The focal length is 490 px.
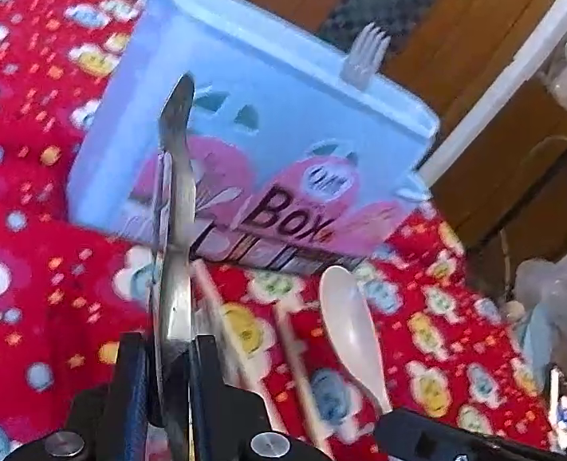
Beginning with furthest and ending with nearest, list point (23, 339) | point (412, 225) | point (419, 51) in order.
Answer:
point (419, 51), point (412, 225), point (23, 339)

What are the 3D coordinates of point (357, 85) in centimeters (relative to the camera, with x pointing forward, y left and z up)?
(25.8, -4.2, 7.7)

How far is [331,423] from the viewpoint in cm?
21.6

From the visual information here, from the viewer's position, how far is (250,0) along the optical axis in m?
1.473

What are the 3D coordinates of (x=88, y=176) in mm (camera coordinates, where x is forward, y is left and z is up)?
(213, 89, 25)

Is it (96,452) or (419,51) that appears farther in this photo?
(419,51)

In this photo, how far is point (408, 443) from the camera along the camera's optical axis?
182 mm

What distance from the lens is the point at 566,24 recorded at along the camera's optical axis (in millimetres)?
1289

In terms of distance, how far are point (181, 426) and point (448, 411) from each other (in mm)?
225

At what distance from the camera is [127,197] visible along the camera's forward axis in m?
0.207

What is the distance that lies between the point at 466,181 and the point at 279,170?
137.6 cm

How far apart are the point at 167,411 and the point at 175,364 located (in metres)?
0.011

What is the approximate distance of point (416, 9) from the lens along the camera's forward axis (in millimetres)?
1432

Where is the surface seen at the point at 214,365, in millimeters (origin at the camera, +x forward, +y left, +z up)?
(107, 15, -30)

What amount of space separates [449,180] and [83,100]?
1.440 meters

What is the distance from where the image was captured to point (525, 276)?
0.716 m

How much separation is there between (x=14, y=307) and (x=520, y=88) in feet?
5.055

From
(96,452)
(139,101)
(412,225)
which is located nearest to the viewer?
(96,452)

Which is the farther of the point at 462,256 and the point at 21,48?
the point at 462,256

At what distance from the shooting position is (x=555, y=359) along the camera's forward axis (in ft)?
1.915

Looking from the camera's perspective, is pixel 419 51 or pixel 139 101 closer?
pixel 139 101

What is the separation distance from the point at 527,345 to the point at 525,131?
3.083 ft

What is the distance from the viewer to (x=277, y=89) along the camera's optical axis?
0.630 feet
